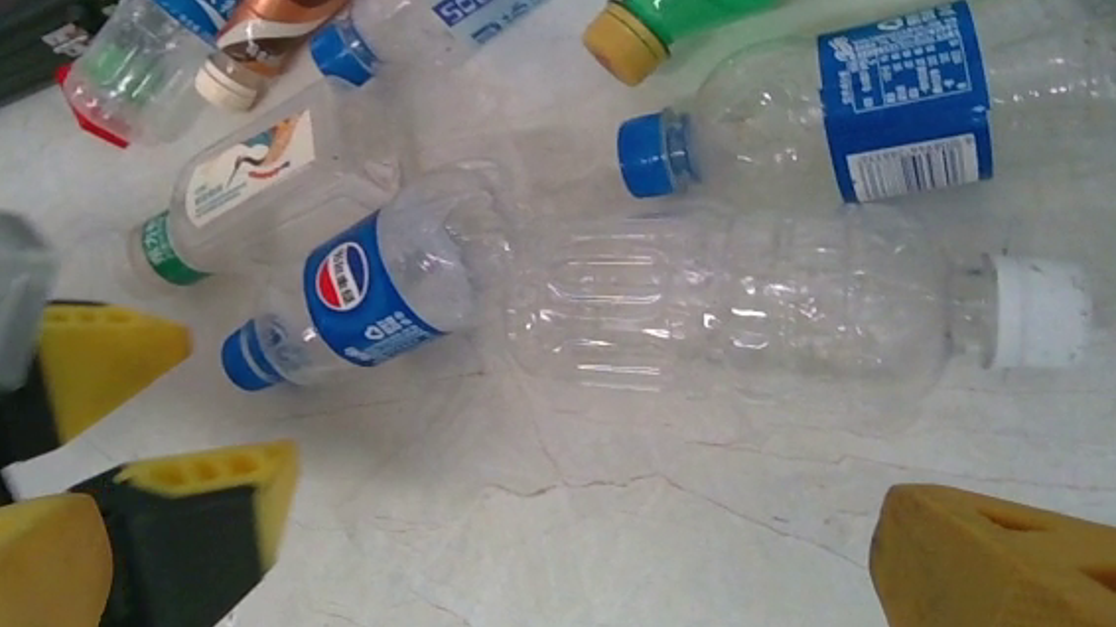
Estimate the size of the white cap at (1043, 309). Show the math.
Actual size ~ 3.2 cm
Endpoints: (1043, 261), (1043, 367)
Size in pixels = 367 - 261 = 106 px
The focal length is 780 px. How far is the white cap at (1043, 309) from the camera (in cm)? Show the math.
Distance from the camera = focal length * actual size / size in pixels = 780 * 3.2 / 106 = 23.5 cm
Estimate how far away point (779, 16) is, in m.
0.306
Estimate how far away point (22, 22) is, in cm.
47.5
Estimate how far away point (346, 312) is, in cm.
29.4
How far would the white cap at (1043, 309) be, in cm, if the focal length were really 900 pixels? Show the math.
Distance from the camera = focal length * actual size / size in pixels = 900 * 3.2 / 106 = 27.2 cm
